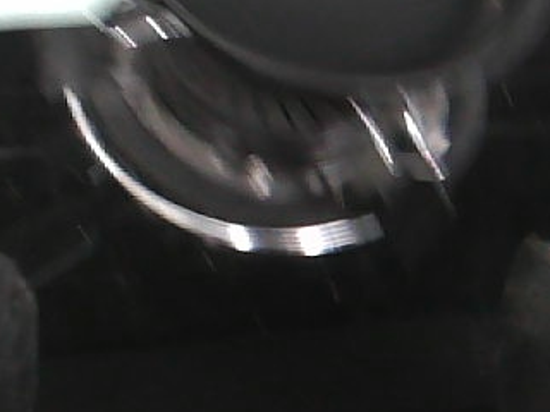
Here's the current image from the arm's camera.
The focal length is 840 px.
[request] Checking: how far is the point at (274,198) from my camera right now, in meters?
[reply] 0.326m or so.
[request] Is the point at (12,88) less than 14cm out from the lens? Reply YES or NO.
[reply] NO
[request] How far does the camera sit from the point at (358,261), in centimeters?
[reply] It's roughly 33.6cm from the lens.
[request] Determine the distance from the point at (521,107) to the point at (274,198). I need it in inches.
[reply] Roughly 5.4in in a straight line.
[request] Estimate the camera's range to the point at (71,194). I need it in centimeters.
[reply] Depth: 32.7cm.
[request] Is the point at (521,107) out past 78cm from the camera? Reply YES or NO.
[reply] NO
